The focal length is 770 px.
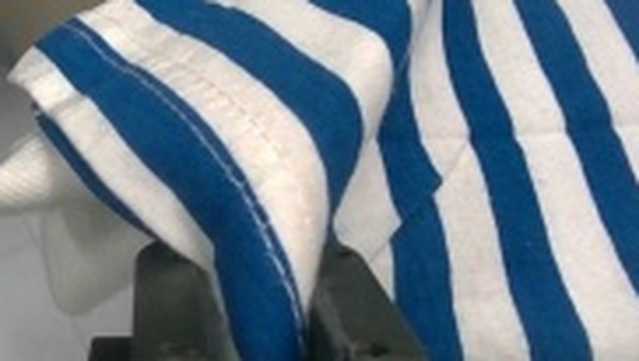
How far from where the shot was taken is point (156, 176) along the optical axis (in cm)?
9.7

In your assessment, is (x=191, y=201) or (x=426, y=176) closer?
(x=191, y=201)

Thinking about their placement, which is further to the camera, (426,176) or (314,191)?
(426,176)

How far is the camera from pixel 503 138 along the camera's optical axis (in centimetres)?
14.5

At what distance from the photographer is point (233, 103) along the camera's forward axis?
0.326 feet

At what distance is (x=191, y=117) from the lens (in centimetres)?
9.7

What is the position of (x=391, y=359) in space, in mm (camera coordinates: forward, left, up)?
(75, -7, -17)

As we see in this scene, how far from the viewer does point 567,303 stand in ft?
0.384

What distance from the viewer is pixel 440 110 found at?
15.0cm

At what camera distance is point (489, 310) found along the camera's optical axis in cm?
12.0

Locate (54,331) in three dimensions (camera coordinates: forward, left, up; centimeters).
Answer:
(24.8, 9.1, -5.1)

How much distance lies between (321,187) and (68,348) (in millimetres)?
180

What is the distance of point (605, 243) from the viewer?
125 millimetres

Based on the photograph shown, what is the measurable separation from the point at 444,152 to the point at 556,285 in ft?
0.113

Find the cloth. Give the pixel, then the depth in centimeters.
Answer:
(254, 201), 9.1 centimeters

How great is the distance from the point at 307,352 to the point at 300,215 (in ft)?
0.053
